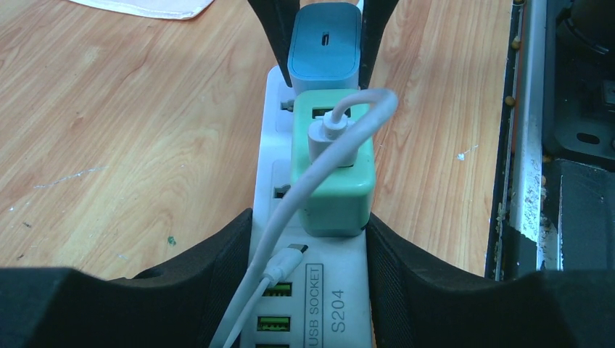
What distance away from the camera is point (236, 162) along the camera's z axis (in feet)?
0.606

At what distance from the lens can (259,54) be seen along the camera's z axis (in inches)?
8.86

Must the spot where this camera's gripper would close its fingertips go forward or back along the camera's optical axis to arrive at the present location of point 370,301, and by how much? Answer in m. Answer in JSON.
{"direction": "back", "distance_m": 0.033}

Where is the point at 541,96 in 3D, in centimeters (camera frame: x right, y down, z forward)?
(14.3, -5.0, 19.4)

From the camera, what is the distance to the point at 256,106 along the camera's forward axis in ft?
0.666

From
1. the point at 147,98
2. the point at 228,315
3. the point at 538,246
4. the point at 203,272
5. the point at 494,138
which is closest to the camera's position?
the point at 203,272

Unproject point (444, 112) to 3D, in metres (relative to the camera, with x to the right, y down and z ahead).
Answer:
(0.081, -0.039, 0.191)

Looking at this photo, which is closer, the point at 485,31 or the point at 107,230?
the point at 107,230

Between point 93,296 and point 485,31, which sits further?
point 485,31

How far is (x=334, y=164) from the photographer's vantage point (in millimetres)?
81

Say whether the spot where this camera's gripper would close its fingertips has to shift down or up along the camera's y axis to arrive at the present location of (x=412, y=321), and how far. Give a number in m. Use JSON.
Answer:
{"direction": "down", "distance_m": 0.017}

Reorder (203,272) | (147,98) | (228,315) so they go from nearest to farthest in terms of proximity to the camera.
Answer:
(203,272) → (228,315) → (147,98)

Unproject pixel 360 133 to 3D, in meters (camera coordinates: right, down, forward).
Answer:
(0.011, -0.010, 0.073)

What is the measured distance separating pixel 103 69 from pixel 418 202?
0.239 m

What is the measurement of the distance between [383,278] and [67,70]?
26.8cm

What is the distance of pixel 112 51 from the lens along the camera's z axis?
0.238 metres

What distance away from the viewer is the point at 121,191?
181 millimetres

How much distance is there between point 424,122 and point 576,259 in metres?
0.101

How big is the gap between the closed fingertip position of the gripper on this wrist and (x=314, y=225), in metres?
0.040

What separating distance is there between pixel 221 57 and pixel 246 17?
4.5 cm

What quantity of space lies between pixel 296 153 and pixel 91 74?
0.218 m

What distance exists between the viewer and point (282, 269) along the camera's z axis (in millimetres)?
110

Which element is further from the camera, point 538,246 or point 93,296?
point 538,246

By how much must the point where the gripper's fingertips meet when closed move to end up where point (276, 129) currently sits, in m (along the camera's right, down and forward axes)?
(-0.017, -0.042, 0.004)

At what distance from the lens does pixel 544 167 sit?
173 mm

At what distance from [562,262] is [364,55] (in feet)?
0.445

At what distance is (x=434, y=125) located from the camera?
188 mm
